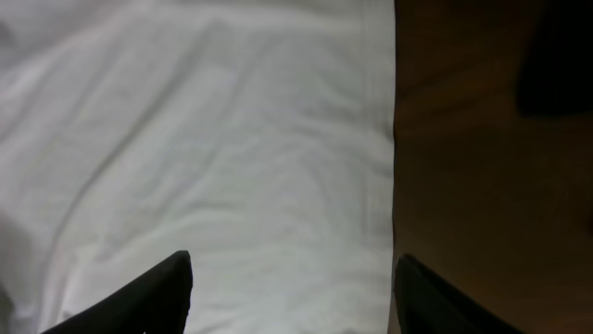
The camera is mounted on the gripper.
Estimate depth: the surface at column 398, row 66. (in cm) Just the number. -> 21.7
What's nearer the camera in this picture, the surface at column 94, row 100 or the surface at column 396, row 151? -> surface at column 396, row 151
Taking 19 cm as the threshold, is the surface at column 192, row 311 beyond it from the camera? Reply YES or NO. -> YES
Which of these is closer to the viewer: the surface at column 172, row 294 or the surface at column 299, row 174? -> surface at column 172, row 294
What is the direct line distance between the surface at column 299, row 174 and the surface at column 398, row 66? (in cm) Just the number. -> 11.3
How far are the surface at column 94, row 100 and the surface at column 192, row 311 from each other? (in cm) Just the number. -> 23.5
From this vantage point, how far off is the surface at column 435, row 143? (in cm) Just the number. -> 22.7
